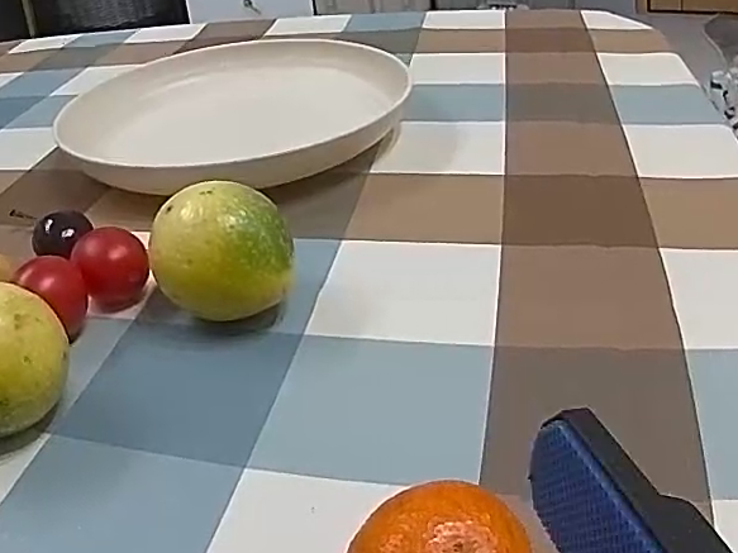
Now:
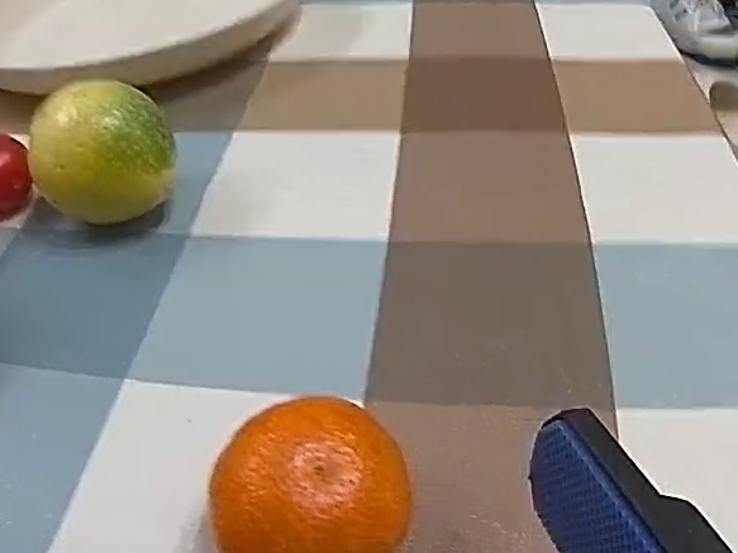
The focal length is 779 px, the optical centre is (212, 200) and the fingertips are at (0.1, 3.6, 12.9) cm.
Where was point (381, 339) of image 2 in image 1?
[492, 436]
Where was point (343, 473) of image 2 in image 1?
[480, 550]
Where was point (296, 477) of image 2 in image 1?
out of view
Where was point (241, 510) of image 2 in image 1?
out of view
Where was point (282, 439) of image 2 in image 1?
[424, 518]
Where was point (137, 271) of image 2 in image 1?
[252, 367]
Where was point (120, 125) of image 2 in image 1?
[246, 225]
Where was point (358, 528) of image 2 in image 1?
out of view
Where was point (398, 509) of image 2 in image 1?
out of view
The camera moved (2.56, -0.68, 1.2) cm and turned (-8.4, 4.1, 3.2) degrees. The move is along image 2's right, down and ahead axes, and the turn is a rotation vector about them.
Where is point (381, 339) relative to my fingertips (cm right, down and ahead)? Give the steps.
Same point in image 1: (492, 436)
Lens distortion: too large to triangulate
Estimated depth ≈ 24.5 cm
Right of the camera ≈ 5.5 cm
Down from the camera ≈ 4.5 cm
Offset = (right, down, depth) − fingertips = (5.5, 4.5, 24.5) − (0.1, 3.6, 12.9) = (5.4, 0.9, 11.6) cm
Would closing now pinch that exact spot? no
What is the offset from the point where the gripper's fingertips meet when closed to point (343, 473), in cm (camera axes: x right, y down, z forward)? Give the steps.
Same point in image 1: (480, 550)
Lens distortion: too large to triangulate
Estimated depth ≈ 16.7 cm
Right of the camera ≈ 3.0 cm
Down from the camera ≈ 6.2 cm
Offset = (right, down, depth) − fingertips = (3.0, 6.2, 16.7) − (0.1, 3.6, 12.9) = (2.9, 2.6, 3.8) cm
Would closing now pinch that exact spot? no
